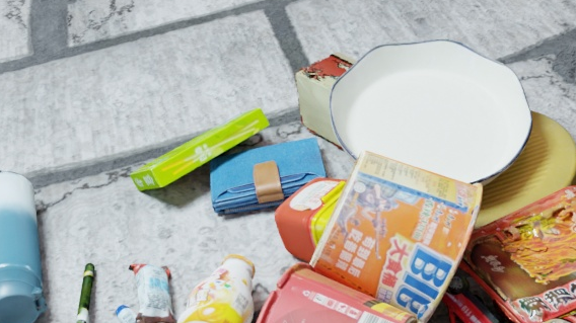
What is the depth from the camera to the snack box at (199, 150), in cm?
109.5
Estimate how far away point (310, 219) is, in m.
0.910
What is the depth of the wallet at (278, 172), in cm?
106.2
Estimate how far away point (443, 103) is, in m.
0.938
